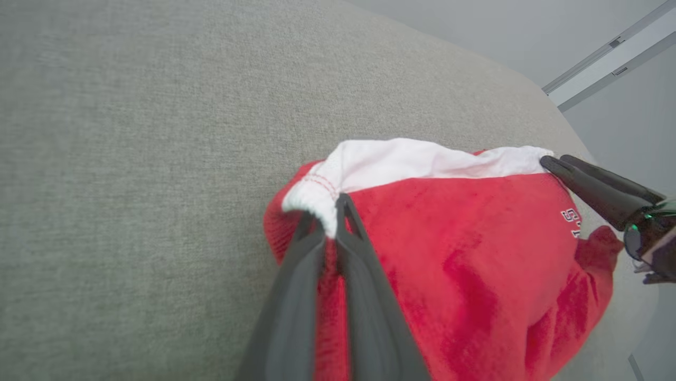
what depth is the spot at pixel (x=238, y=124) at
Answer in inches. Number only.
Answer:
6.0
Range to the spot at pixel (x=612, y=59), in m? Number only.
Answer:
0.795
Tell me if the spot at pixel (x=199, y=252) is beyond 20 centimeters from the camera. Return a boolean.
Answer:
false
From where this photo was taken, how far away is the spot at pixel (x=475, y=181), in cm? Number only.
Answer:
18.8
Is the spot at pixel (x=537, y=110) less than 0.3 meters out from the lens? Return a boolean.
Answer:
false
